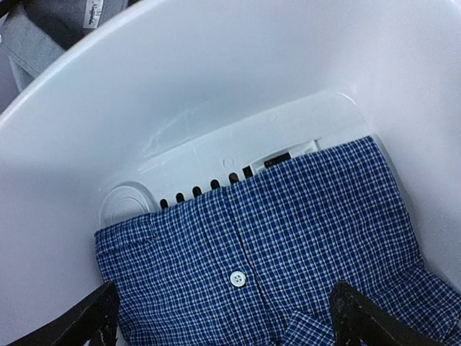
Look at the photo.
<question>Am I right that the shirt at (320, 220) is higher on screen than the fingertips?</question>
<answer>yep</answer>
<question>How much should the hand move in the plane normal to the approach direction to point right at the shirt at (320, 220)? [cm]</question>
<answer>right by 7.3 centimeters, down by 2.1 centimeters</answer>
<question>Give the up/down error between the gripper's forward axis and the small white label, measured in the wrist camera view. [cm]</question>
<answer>up by 15.4 centimeters</answer>
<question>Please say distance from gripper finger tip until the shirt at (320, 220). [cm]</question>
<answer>11.2 centimeters</answer>
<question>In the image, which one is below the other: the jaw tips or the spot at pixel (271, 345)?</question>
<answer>the spot at pixel (271, 345)</answer>
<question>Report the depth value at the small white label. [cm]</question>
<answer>18.8 centimeters</answer>
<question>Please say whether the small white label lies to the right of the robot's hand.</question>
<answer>nope</answer>
